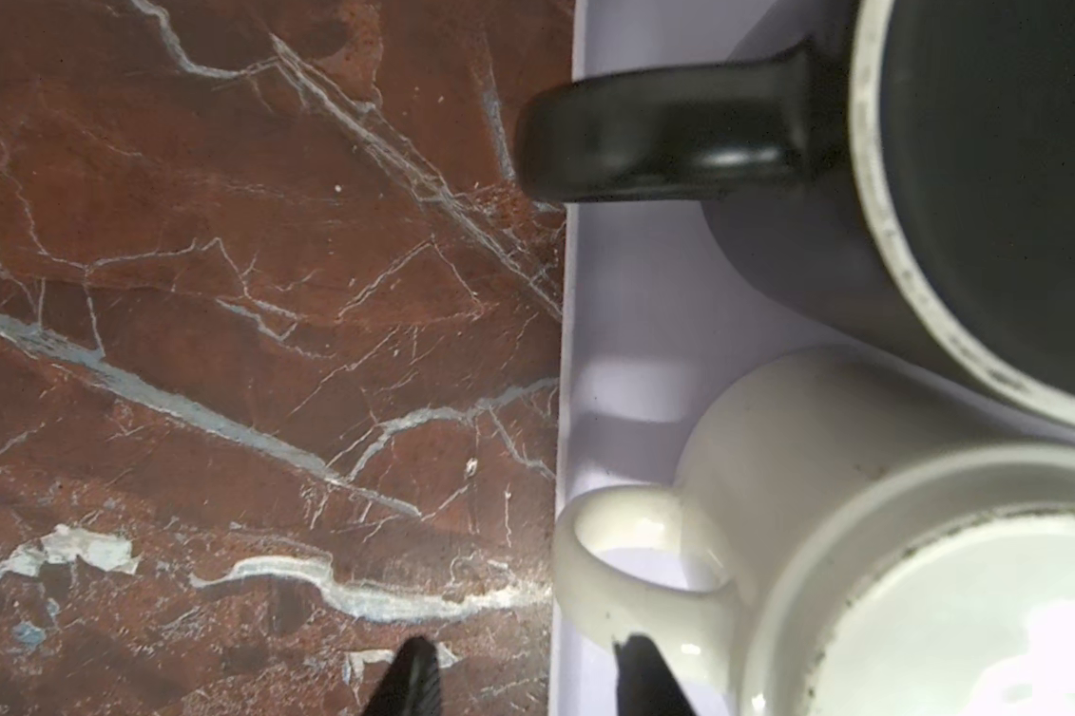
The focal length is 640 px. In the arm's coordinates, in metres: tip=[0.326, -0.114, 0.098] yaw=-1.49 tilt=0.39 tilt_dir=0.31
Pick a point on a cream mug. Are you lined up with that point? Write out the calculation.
Cream mug: at (989, 635)
Going straight down, the gripper lands at: (540, 543)
Error right in the image ≈ 0.069 m
Error up in the image ≈ 0.005 m, ignoring height (the point only appears below the landing spot because of the viewpoint)
Image right, in the arm's axes = (cos(yaw), sin(yaw)) = (cos(-1.49), sin(-1.49)) = (0.081, -0.997)
Image up, in the arm's axes = (-sin(yaw), cos(yaw)) = (0.997, 0.081)
Move = error right * image right + error up * image up = 0.069 * (0.081, -0.997) + 0.005 * (0.997, 0.081) = (0.011, -0.068) m
New position = tip + move = (0.326, -0.114) + (0.011, -0.068) = (0.337, -0.182) m
Distance to move = sqrt(0.011^2 + (-0.068)^2) = 0.069 m
Lined up (within 0.02 m)? 0.069 >= 0.02, so no
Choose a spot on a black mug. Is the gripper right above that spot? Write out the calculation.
Black mug: at (1072, 141)
Going straight down, the gripper lands at: (540, 543)
Error right in the image ≈ 0.064 m
Error up in the image ≈ 0.070 m
Image right, in the arm's axes = (cos(yaw), sin(yaw)) = (cos(-1.49), sin(-1.49)) = (0.081, -0.997)
Image up, in the arm's axes = (-sin(yaw), cos(yaw)) = (0.997, 0.081)
Move = error right * image right + error up * image up = 0.064 * (0.081, -0.997) + 0.070 * (0.997, 0.081) = (0.075, -0.058) m
New position = tip + move = (0.326, -0.114) + (0.075, -0.058) = (0.401, -0.172) m
Distance to move = sqrt(0.075^2 + (-0.058)^2) = 0.095 m
Lined up (within 0.02 m)? 0.095 >= 0.02, so no
